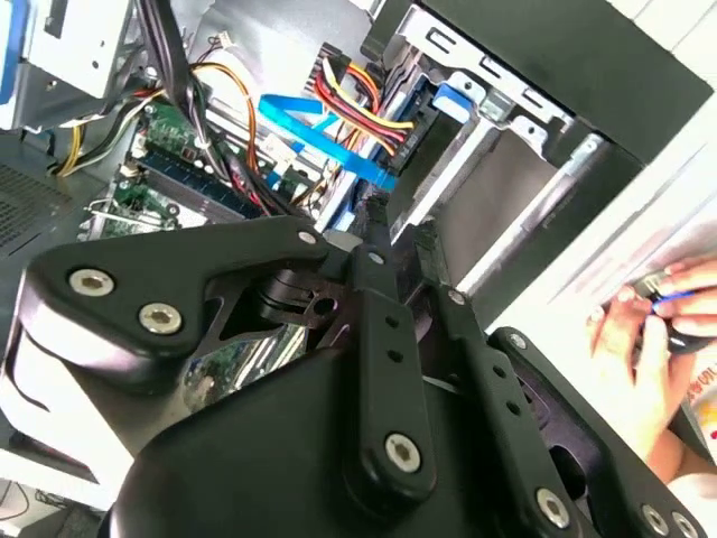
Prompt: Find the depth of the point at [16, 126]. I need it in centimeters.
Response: It's about 20.8 centimeters away.

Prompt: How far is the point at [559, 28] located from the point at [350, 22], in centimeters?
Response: It comes to 19.2 centimeters.

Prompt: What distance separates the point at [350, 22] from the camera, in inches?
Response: 12.5 inches from the camera.

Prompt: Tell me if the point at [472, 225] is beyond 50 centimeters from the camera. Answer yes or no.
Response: No.

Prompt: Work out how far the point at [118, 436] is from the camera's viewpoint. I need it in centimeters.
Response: It's roughly 6.2 centimeters from the lens.

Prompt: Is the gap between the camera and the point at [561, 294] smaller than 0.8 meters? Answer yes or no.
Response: Yes.

